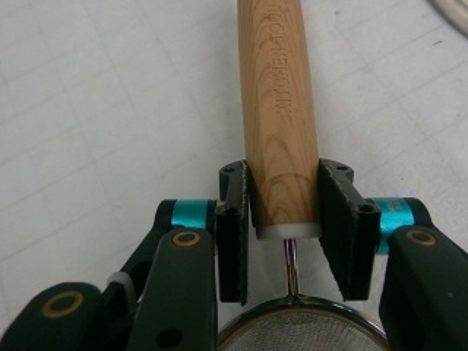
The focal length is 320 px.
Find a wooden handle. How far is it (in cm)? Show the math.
Pixel: (277, 94)
Edges: (244, 121), (313, 115)
Apparent span = √((313 − 244)² + (121 − 115)²) = 69 px
Physical span ≈ 2.1 cm
Depth = focal length × physical span ÷ apparent span = 320 × 2.1 ÷ 69 = 9.7 cm
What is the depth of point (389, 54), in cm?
13.4
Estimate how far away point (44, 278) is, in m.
0.12
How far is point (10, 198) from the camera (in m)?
0.13
